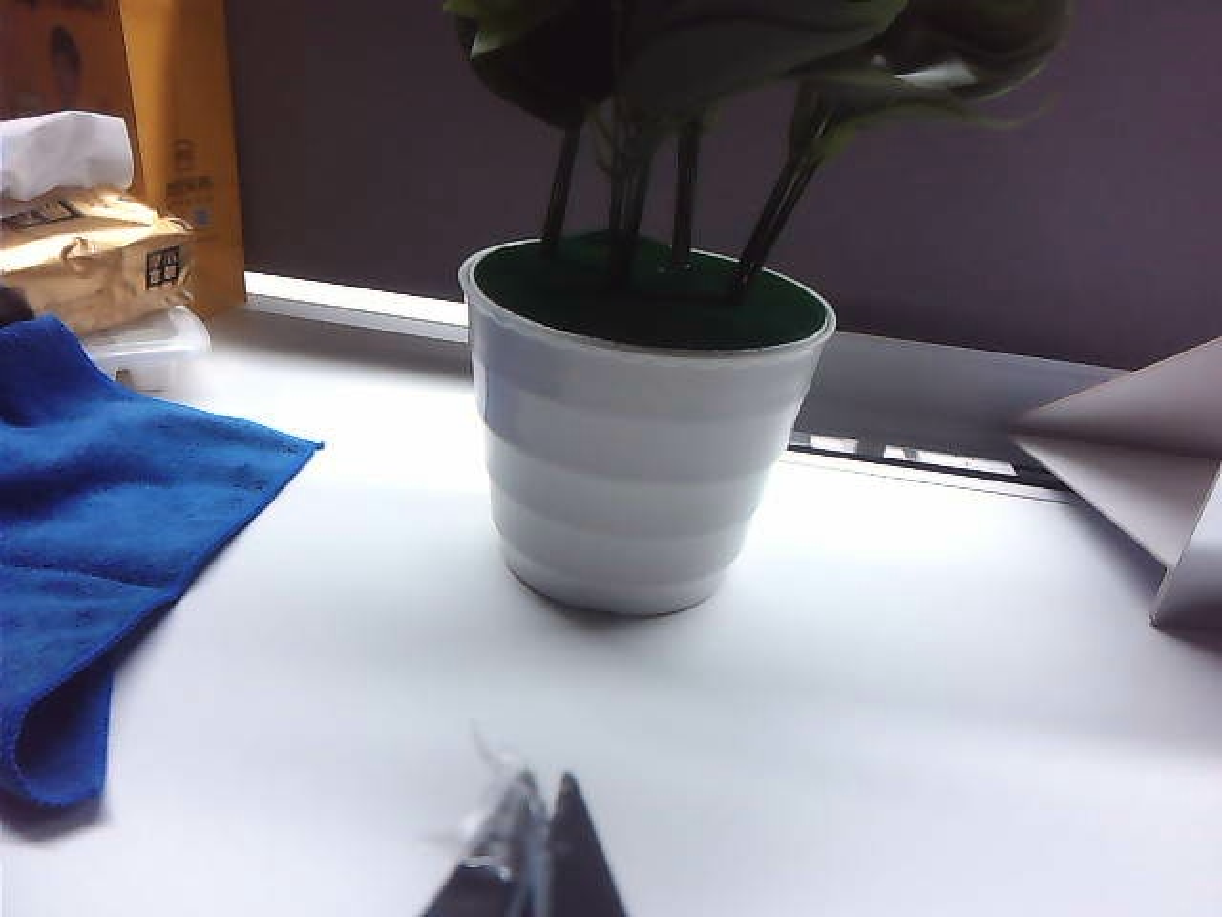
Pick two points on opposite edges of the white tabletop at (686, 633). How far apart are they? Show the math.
True span ≈ 45.0 cm
Endpoints: (159, 633), (1156, 633)
Span in the image = 1156 - 159 = 997 px
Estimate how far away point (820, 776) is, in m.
0.32
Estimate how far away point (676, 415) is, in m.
0.32
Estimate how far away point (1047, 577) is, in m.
0.46
